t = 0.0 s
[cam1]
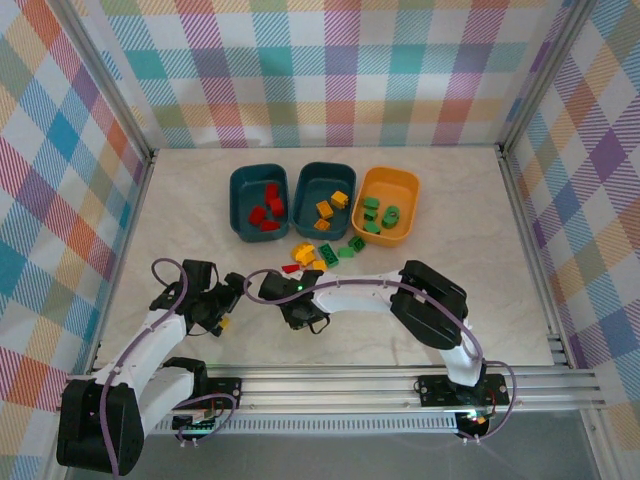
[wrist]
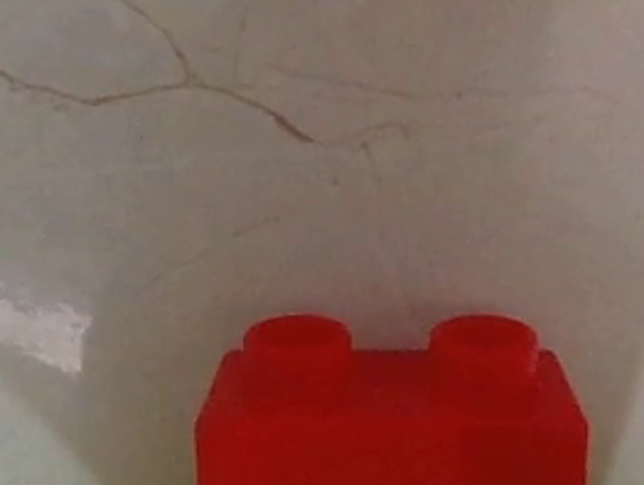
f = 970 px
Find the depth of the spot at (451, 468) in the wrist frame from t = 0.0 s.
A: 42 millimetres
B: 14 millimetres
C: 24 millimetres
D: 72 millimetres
D: 72 millimetres
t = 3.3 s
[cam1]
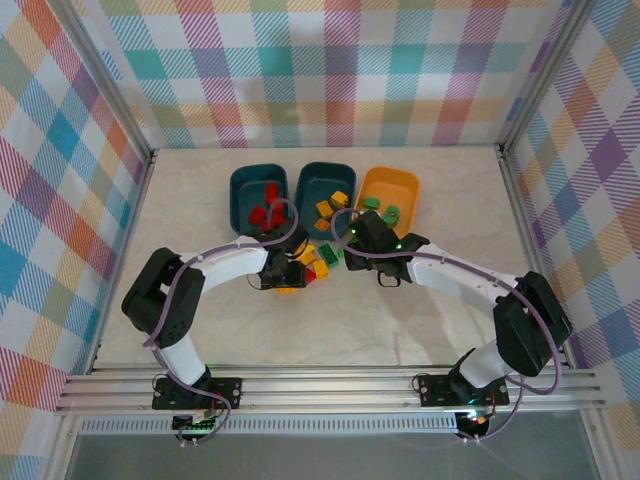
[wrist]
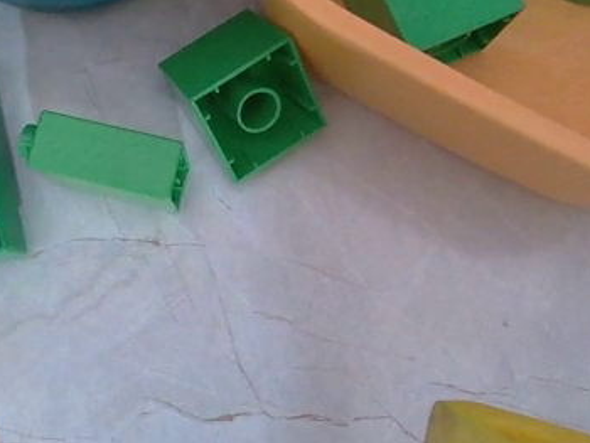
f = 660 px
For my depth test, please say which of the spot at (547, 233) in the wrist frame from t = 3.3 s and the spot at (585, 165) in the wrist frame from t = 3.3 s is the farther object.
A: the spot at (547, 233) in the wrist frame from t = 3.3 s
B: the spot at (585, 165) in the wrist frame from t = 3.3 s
A: the spot at (547, 233) in the wrist frame from t = 3.3 s
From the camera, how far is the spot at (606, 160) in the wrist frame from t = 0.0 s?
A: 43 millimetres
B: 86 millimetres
B: 86 millimetres
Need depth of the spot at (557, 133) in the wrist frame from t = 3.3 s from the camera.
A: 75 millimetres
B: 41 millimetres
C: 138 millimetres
C: 138 millimetres
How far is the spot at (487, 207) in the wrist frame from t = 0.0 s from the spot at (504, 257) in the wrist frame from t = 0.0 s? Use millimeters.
5 millimetres.
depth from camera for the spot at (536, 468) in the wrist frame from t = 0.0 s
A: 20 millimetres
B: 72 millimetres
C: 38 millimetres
B: 72 millimetres
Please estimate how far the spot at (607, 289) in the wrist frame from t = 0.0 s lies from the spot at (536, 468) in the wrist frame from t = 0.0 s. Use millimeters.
24 millimetres.
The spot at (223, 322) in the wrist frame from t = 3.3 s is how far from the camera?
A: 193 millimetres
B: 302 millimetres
A: 193 millimetres
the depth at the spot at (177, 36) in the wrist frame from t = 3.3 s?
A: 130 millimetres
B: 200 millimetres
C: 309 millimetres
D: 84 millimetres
B: 200 millimetres
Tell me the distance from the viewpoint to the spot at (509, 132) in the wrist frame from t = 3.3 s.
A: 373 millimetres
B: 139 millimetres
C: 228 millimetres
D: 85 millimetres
B: 139 millimetres
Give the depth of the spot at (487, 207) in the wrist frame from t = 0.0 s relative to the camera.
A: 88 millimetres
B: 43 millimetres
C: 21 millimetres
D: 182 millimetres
A: 88 millimetres
